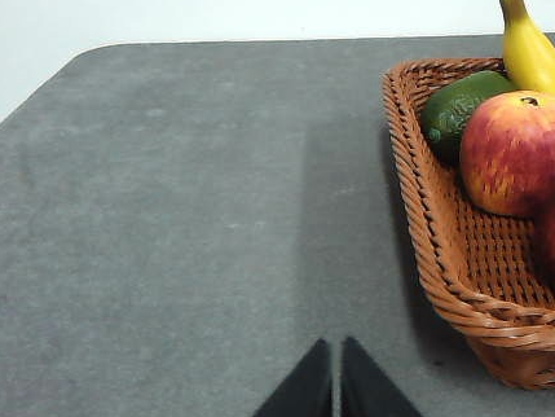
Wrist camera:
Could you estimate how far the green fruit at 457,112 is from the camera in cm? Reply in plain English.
Looks like 37 cm.
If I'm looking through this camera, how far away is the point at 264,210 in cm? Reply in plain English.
The camera is 39 cm from the point at 264,210.
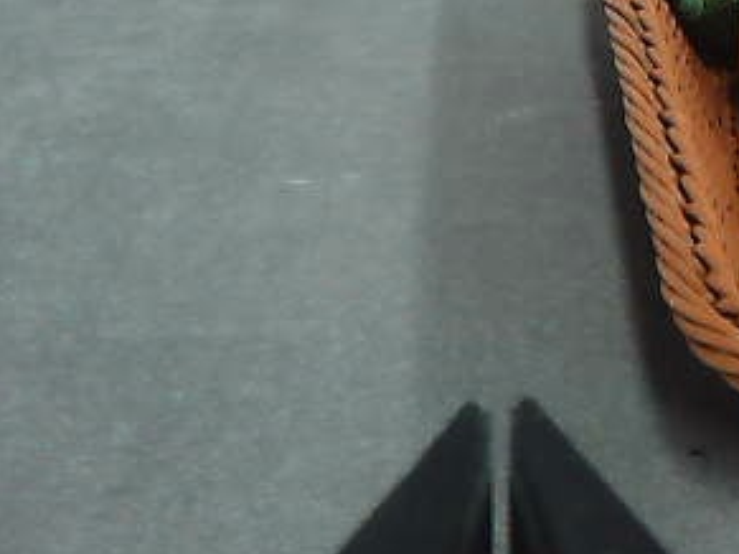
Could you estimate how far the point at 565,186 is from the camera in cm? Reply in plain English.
Looks like 36 cm.
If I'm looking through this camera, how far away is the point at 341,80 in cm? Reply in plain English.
The camera is 42 cm from the point at 341,80.
